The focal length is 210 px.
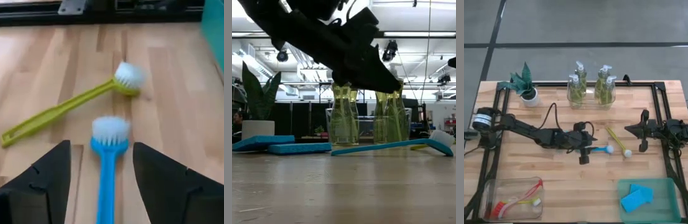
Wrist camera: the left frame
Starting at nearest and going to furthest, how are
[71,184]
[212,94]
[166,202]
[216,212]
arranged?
[216,212], [166,202], [71,184], [212,94]

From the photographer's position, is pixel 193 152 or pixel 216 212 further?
pixel 193 152

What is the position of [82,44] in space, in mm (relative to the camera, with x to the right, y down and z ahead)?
(-55, -122, 373)

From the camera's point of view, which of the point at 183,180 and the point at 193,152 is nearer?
the point at 183,180

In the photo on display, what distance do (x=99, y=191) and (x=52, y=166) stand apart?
134 mm

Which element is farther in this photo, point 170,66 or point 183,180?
point 170,66

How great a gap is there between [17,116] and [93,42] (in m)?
0.200

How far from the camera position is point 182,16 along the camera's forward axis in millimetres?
425

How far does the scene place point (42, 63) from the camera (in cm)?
33.6

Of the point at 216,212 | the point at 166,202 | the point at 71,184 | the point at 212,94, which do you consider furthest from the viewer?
the point at 212,94

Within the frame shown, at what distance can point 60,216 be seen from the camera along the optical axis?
0.258 feet

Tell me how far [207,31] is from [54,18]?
0.286 meters

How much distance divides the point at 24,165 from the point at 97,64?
197mm

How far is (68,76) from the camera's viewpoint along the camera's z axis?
12.55 inches

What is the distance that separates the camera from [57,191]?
0.071m

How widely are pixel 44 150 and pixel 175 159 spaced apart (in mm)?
148

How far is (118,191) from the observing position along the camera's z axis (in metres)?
0.209

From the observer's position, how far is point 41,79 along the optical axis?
0.312 m

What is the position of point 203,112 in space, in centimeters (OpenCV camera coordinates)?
(11.6, 0.0, 28.1)

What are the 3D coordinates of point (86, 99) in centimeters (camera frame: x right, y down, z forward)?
(-3.3, -1.6, 26.4)

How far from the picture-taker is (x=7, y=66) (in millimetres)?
329

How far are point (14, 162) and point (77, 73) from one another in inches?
6.52

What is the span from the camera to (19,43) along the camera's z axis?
37.2cm
